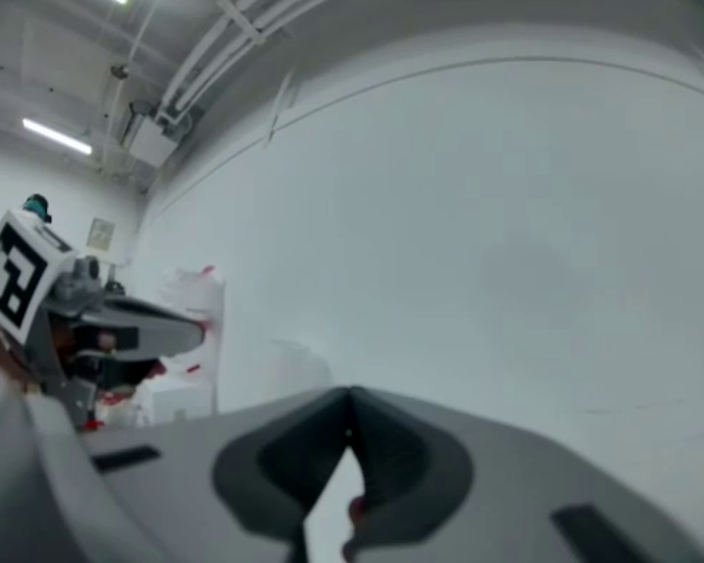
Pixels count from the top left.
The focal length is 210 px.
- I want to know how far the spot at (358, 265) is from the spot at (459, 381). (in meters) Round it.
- ~0.39 meters
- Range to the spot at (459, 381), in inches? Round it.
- Roughly 16 inches from the viewpoint.
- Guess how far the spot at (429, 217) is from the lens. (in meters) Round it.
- 0.53 meters, roughly.
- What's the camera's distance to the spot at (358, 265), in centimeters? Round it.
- 60 centimeters.
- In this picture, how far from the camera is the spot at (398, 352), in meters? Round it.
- Depth: 0.50 meters.
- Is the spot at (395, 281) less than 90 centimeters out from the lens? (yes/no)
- yes
